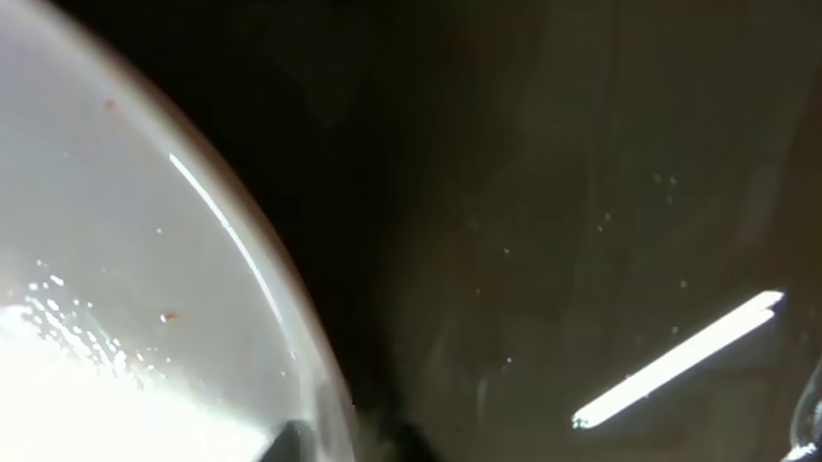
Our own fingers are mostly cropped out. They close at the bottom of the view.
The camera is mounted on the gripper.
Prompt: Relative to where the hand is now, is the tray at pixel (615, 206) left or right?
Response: right

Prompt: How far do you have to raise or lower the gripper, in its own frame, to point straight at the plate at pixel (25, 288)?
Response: up 2.3 centimetres

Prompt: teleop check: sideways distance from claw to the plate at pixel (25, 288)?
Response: left 6.2 centimetres

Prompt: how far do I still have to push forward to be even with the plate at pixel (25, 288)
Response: 1.7 centimetres

